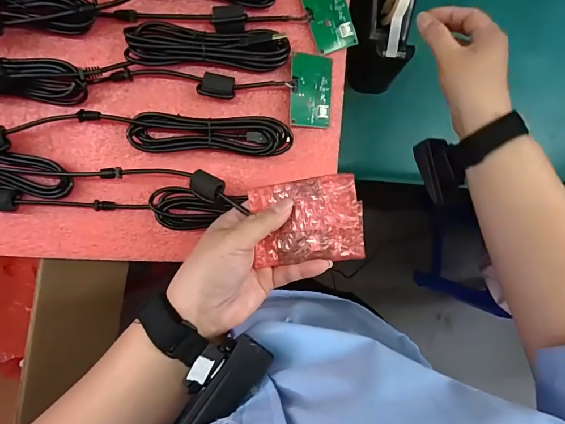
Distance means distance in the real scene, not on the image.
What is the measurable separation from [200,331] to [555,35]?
2.052 ft

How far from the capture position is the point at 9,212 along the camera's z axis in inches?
13.78

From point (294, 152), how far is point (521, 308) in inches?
10.00

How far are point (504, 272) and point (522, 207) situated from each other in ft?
0.204

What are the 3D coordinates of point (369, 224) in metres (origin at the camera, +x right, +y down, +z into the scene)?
(0.322, 0.047, 1.334)

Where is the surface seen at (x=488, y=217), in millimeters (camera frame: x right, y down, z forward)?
(194, 5, 338)

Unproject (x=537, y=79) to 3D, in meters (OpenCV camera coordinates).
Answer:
(0.382, -0.199, 0.538)

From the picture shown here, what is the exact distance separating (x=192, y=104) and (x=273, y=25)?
0.112 m

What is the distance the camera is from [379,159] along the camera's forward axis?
1.994ft

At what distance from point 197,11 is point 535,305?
405 millimetres

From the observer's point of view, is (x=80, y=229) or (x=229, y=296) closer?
(x=229, y=296)

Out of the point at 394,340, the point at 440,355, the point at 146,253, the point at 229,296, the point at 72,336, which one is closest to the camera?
the point at 229,296

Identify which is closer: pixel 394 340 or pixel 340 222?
pixel 340 222

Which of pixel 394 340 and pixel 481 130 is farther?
pixel 394 340

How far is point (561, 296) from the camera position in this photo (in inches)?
11.53

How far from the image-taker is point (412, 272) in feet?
4.332

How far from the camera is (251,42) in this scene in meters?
0.333

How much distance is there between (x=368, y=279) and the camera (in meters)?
1.346

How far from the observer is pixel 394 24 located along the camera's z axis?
434 millimetres

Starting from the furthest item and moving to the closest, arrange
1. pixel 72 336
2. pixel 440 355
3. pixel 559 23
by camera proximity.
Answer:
pixel 440 355
pixel 72 336
pixel 559 23

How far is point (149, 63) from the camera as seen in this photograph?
0.336 m

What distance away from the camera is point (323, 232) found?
0.959ft

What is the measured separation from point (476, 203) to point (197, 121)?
11.04 inches
